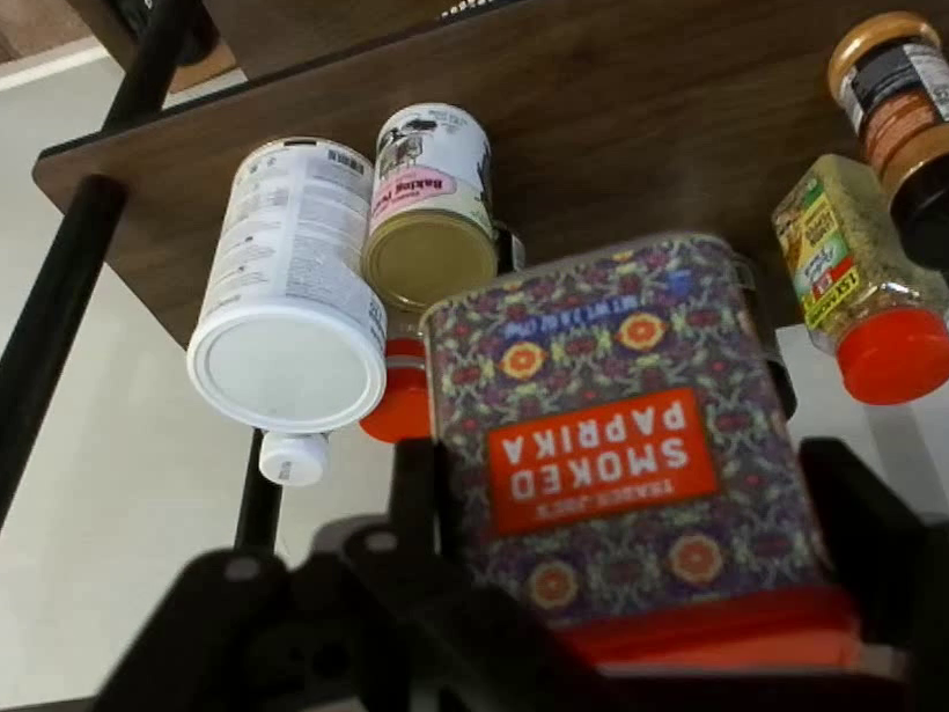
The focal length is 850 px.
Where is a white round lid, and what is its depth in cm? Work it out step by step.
Position in the image: (284, 358)
Edges: (189, 345), (383, 384)
Size in the image = √((383 − 189)² + (384 − 345)²) = 198 px
True size ≈ 10.1 cm
Distance = focal length × true size ÷ size in the image = 850 × 10.1 ÷ 198 = 43.4 cm
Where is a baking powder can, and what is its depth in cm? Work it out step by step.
Position in the image: (428, 251)
Edges: (371, 210), (489, 203)
Size in the image = √((489 − 371)² + (210 − 203)²) = 118 px
True size ≈ 6.1 cm
Distance = focal length × true size ÷ size in the image = 850 × 6.1 ÷ 118 = 43.9 cm
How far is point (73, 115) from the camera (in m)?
1.44
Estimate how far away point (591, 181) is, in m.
0.52
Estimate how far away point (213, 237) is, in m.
0.56
